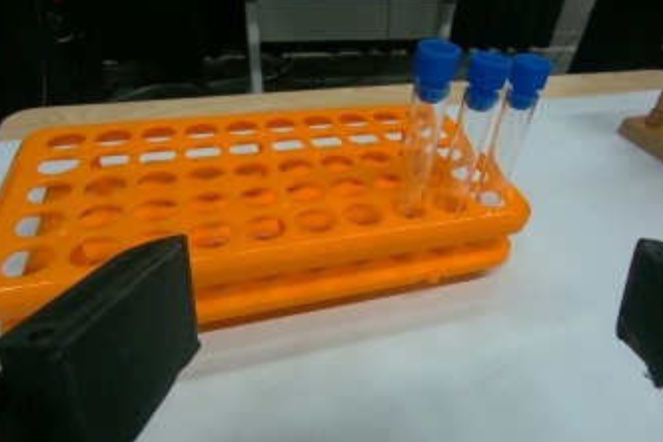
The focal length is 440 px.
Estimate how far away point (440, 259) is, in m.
0.220
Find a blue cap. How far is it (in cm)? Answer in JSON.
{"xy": [490, 65], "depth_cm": 16.6}
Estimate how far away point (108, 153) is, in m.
0.224
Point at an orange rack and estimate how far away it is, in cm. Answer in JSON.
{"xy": [270, 185], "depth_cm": 21.4}
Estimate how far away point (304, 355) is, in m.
0.199
